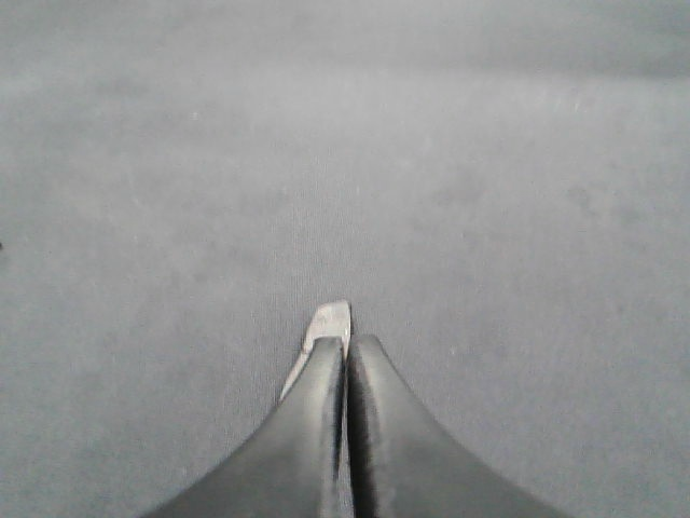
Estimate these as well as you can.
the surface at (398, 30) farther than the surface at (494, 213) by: 27.8 cm.
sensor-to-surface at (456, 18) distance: 76.9 cm.
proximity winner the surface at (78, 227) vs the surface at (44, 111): The surface at (78, 227).
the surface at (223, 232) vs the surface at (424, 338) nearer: The surface at (424, 338).
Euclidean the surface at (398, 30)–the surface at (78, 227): 49.8 cm.
